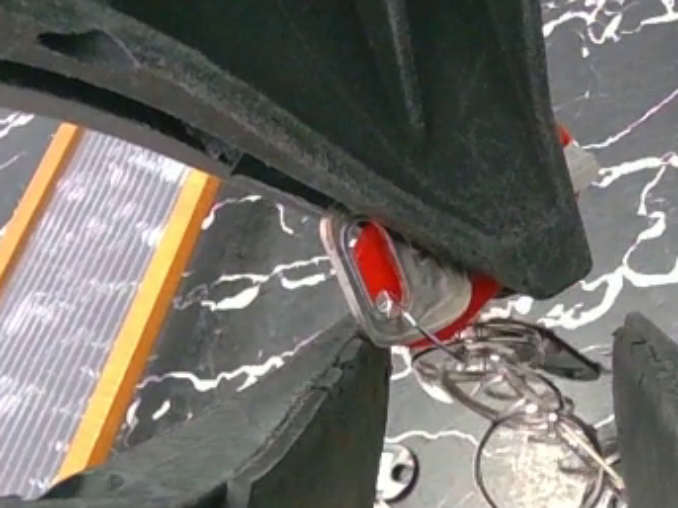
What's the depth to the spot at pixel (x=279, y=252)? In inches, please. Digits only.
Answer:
17.4
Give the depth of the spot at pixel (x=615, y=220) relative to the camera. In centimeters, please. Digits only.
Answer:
31.7
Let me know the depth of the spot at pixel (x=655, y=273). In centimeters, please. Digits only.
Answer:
29.5
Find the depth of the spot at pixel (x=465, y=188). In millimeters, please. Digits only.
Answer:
120
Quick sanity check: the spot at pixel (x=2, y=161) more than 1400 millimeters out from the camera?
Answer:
no
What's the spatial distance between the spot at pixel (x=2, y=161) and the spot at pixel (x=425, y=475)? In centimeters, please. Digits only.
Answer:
51.2
